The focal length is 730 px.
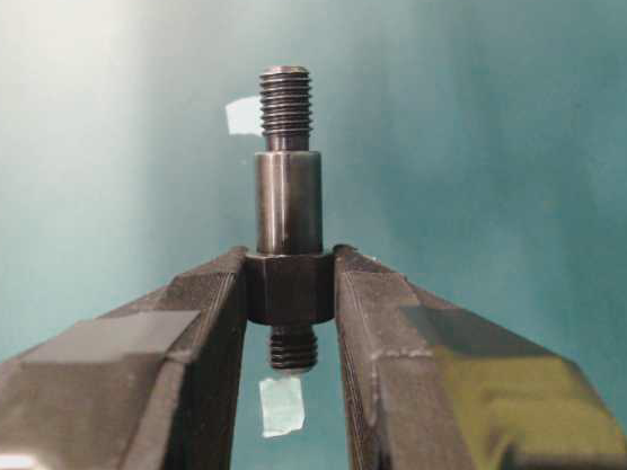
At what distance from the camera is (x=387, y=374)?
7.6 cm

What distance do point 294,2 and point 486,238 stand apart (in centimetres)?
10.0

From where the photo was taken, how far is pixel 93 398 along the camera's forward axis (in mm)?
68

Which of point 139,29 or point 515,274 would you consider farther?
point 139,29

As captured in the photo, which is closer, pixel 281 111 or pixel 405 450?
pixel 405 450

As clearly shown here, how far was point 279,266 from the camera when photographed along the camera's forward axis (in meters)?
0.144

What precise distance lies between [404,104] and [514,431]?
0.179 metres

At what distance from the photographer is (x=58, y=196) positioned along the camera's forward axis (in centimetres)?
23.1

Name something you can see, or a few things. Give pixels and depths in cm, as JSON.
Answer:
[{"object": "shaft", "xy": [288, 203], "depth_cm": 14.6}]

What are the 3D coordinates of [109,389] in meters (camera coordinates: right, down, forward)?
(-0.020, 0.015, 0.070)

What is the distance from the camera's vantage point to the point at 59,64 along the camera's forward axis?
0.243 m

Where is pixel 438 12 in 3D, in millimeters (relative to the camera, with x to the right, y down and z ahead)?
(41, -72, 241)

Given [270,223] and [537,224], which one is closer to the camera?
[270,223]

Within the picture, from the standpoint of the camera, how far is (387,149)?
0.230 metres

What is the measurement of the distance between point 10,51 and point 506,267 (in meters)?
0.176

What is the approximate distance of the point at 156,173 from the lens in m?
0.232

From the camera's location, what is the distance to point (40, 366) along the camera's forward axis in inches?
2.93
